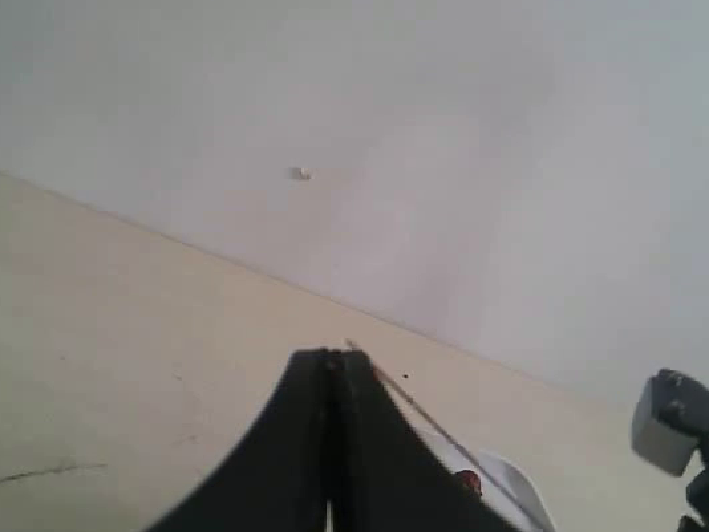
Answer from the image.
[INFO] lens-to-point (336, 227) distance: 719mm
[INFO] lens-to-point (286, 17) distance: 600mm
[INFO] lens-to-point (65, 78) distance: 595mm
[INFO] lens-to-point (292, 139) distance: 661mm
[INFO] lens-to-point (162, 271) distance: 626mm
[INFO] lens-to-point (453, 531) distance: 67mm
